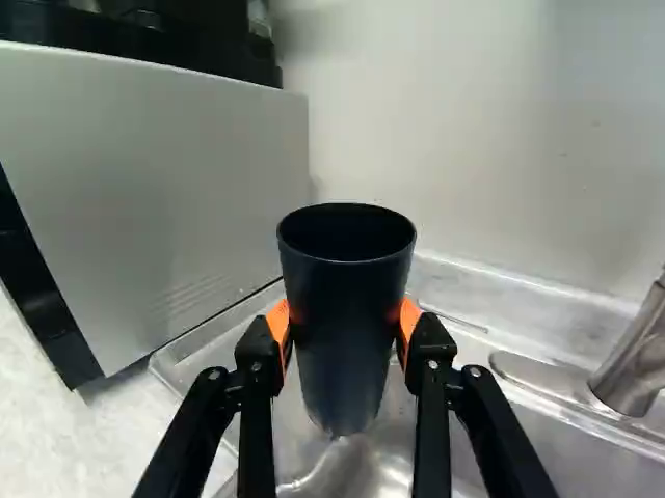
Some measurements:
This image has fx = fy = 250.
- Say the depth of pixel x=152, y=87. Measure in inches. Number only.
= 8.8
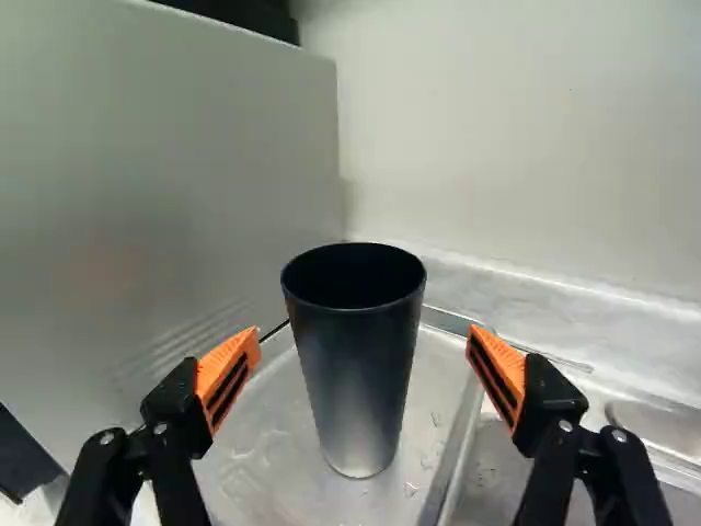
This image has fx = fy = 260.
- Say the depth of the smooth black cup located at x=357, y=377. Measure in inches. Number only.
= 5.8
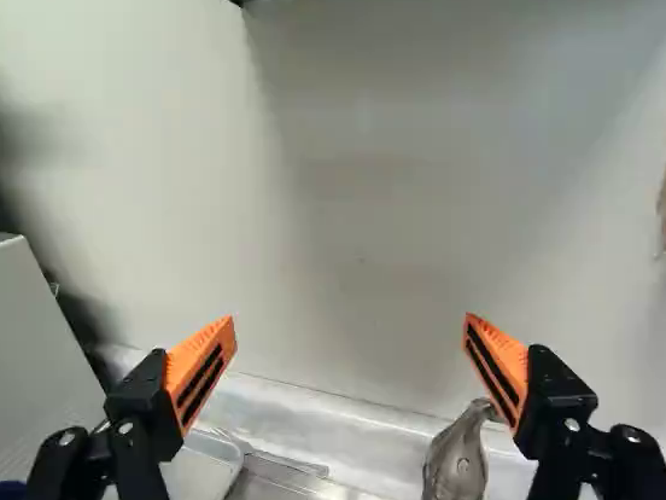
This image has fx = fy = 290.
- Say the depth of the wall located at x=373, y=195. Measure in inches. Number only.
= 10.3
